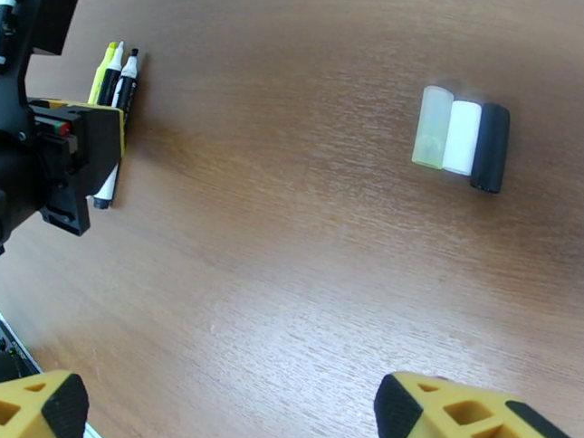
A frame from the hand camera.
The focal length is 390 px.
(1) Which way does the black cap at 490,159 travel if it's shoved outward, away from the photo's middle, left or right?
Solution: Right.
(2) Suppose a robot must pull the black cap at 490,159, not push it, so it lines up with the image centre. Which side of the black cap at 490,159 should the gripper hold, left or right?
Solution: Left.
